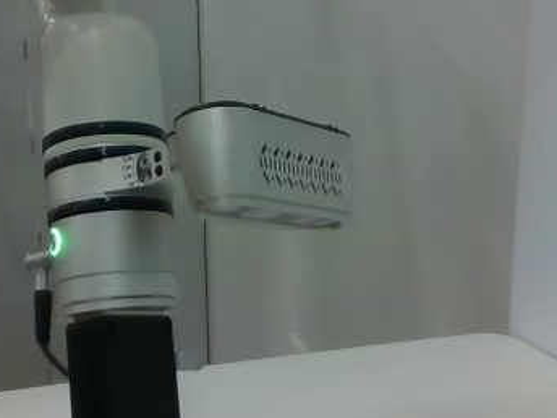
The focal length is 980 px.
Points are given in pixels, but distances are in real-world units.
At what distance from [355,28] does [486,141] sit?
0.34 metres

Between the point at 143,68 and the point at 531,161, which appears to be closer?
the point at 143,68

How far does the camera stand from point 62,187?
15.97 inches

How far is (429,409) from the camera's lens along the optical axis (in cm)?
69.3

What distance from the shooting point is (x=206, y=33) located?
1.95 metres

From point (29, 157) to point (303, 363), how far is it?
4.133 feet

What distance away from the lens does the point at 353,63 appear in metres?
1.41

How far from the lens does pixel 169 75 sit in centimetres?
197.0

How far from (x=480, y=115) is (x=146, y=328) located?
0.81 m

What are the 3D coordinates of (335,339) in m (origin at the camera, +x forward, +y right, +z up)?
(1.533, 0.089, -0.203)

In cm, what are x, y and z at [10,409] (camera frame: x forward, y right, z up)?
(67.0, -18.5, -13.8)

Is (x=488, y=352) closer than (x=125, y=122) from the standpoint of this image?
No

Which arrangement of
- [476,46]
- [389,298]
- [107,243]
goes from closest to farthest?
[107,243] < [476,46] < [389,298]

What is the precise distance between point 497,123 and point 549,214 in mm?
337

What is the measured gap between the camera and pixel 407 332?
52.48 inches

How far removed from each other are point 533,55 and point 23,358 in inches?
57.13

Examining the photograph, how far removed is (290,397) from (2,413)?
0.660 ft

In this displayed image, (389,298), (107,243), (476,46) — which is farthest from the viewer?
(389,298)

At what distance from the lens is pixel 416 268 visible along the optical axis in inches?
51.00

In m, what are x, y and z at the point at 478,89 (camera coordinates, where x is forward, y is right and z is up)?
(1.139, 0.228, 0.136)

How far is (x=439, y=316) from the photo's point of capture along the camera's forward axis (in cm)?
125.7

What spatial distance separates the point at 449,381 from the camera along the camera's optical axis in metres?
0.74

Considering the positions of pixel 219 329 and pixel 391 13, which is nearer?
pixel 391 13
